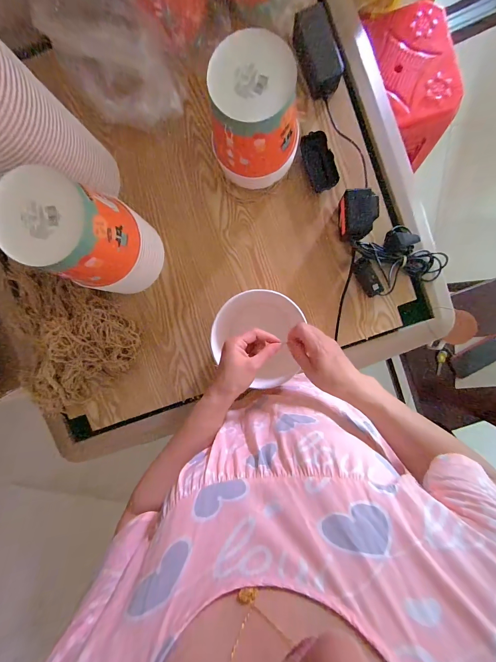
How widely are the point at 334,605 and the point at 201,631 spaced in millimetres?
94

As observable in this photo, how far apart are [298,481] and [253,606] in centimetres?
10.0

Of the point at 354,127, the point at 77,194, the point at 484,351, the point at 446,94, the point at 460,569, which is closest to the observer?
the point at 460,569

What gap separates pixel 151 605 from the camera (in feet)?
0.722

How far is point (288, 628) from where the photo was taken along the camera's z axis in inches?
7.28

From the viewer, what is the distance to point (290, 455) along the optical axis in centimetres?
30.1

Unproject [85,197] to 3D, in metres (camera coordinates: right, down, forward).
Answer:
(-0.212, -0.174, 0.364)

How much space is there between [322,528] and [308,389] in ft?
0.819

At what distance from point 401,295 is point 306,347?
0.305 metres

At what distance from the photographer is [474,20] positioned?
128.9 cm

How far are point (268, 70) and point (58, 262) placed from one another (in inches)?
15.98

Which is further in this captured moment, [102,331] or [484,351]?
[484,351]

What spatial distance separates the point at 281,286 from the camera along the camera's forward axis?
59.2 cm

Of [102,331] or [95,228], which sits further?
[102,331]

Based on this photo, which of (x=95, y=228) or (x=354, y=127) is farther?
(x=354, y=127)

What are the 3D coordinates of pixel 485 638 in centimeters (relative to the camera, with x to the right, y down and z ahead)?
(13.3, 17.2, 15.7)

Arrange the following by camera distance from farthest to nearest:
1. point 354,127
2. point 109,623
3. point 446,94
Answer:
point 446,94
point 354,127
point 109,623

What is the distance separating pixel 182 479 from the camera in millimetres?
315

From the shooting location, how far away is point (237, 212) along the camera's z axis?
583 millimetres

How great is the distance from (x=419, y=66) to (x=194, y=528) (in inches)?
42.39

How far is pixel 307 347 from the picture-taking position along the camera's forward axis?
387mm

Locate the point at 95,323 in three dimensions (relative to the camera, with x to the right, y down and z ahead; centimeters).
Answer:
(-30.6, -1.6, 56.0)

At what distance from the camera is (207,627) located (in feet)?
0.643
